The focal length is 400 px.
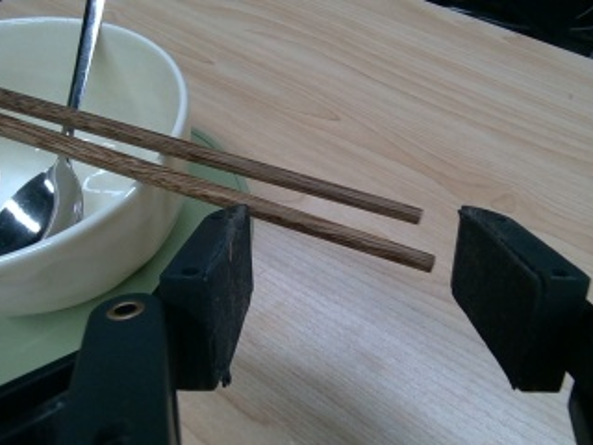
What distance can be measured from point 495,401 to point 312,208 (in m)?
0.114

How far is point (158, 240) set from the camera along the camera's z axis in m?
0.150

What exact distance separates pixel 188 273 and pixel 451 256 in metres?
0.144

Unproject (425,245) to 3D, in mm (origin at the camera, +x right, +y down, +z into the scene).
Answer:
(61, 11, 188)

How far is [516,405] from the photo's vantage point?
0.147 meters

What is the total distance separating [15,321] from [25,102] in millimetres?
83

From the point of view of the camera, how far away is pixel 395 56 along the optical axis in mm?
281

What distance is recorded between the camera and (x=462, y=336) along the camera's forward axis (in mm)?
162

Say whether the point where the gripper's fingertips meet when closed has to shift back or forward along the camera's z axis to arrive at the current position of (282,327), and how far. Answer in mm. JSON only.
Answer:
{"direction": "forward", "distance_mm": 53}

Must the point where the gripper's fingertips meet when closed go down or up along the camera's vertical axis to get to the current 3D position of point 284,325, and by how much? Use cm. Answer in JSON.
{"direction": "down", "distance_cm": 3.6}

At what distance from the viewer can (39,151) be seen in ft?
0.634

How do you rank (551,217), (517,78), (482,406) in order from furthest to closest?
(517,78)
(551,217)
(482,406)

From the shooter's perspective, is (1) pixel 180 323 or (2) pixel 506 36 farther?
(2) pixel 506 36

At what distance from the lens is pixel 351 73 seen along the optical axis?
0.268 m

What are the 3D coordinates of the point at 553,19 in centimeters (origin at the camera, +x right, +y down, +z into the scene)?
(90.1, -71.3, 135.1)

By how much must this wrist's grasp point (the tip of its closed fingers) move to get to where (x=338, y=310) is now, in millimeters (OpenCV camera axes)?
(2, 31, 57)

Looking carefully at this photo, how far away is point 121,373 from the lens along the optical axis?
2.18 inches

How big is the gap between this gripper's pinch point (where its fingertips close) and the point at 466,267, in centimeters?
3.1

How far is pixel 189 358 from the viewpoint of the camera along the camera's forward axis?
0.076m

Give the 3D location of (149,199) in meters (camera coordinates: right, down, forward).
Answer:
(-0.044, -0.007, 0.123)

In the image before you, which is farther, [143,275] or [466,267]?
[143,275]

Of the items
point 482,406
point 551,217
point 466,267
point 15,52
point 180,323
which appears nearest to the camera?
point 180,323

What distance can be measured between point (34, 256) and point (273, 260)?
96 millimetres

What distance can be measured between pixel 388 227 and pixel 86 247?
0.130 meters

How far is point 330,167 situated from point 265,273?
0.072 metres

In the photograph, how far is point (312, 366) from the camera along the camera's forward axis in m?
0.156
